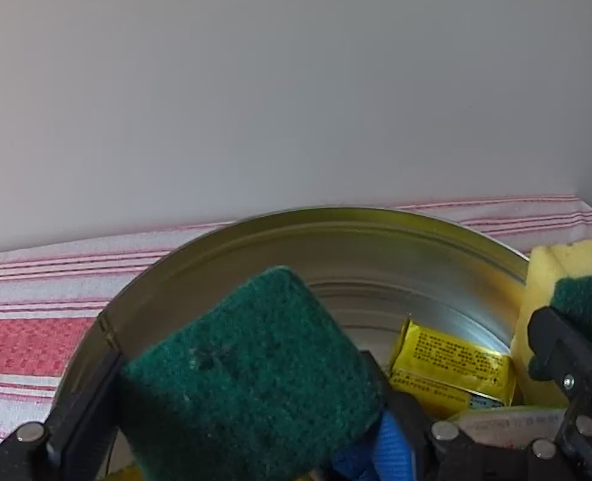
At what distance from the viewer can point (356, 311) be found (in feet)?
0.783

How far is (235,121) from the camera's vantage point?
28.4 centimetres

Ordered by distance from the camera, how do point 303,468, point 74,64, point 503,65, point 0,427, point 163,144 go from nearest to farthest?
point 303,468 → point 0,427 → point 74,64 → point 163,144 → point 503,65

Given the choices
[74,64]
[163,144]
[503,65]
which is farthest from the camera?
[503,65]

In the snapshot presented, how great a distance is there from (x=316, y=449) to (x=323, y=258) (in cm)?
16.4

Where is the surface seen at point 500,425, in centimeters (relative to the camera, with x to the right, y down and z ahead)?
(8.1, 6.7, 11.4)

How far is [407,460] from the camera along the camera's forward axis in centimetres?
6.9

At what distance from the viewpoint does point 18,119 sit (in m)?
0.230

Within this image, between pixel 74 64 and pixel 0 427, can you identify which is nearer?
pixel 0 427

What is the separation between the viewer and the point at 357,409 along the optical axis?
0.083 m

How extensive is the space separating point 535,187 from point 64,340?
0.527 meters

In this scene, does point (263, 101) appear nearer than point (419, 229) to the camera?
No

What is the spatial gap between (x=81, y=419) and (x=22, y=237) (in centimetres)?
30.9

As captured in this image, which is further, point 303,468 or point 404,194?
point 404,194

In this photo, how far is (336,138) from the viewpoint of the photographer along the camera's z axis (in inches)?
12.34

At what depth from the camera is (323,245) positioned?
233mm

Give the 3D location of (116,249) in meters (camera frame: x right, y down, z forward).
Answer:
(-0.152, 0.007, 0.291)

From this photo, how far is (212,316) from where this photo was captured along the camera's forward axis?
9.6cm

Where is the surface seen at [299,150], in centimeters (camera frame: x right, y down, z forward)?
(0.4, -7.6, 31.2)

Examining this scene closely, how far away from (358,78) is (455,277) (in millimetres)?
173

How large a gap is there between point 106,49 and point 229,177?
0.148 meters

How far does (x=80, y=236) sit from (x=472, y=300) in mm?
332

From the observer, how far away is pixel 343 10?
0.249m
